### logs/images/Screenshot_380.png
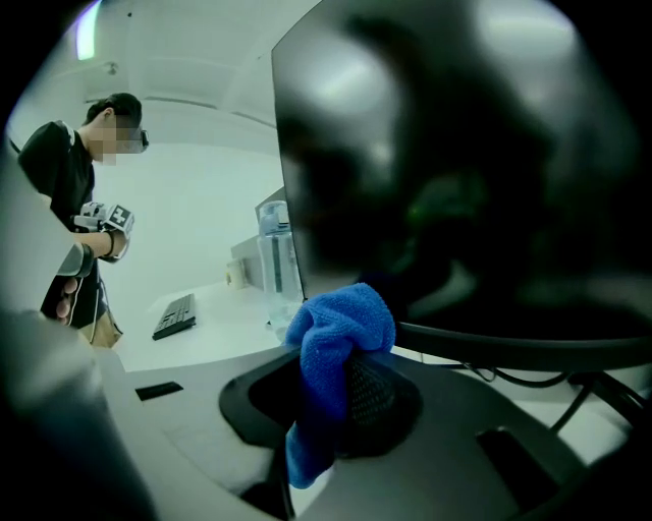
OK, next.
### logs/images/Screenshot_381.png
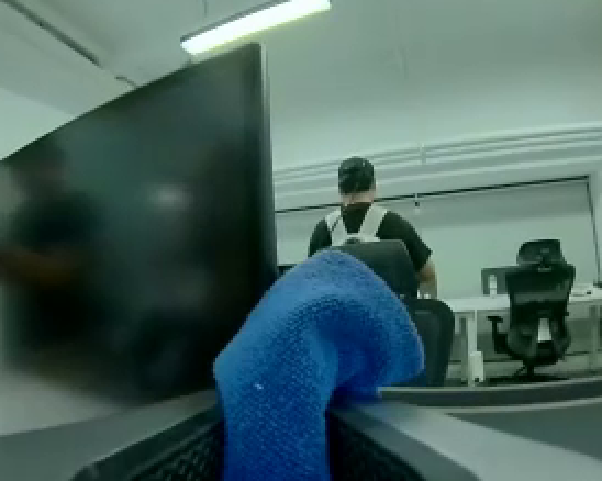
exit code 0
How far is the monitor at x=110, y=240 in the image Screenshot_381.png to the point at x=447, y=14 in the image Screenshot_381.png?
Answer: That's roughly 3.537 meters.
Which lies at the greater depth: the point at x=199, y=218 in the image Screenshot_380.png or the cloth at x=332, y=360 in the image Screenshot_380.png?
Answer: I think the point at x=199, y=218 in the image Screenshot_380.png.
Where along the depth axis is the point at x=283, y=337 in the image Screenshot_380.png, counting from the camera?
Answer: The point at x=283, y=337 in the image Screenshot_380.png sits about 0.266 meters away.
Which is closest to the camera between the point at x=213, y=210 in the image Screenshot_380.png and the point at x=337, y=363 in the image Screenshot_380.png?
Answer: It's the point at x=337, y=363 in the image Screenshot_380.png.
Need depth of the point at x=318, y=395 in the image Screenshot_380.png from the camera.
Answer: I'd estimate 0.077 meters.
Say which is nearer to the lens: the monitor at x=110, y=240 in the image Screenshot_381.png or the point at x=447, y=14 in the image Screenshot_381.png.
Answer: The monitor at x=110, y=240 in the image Screenshot_381.png is closer to the camera.
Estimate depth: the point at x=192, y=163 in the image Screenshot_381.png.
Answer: 0.120 meters or so.
